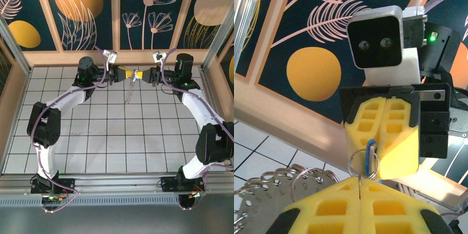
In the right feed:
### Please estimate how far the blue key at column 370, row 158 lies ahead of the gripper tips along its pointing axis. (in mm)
19 mm

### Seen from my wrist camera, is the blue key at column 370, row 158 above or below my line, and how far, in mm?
up by 3 mm

